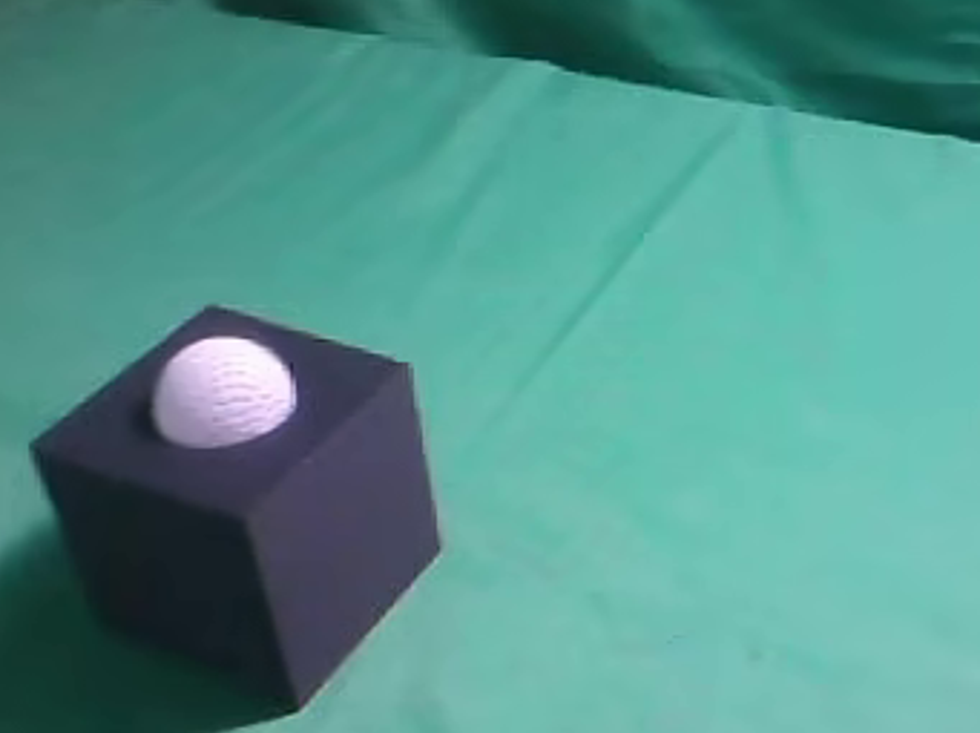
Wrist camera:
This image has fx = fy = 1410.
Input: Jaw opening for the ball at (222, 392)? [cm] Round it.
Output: 4
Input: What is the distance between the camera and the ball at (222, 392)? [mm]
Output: 417
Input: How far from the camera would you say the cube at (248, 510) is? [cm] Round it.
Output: 39
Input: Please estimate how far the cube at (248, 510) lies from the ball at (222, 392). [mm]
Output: 44
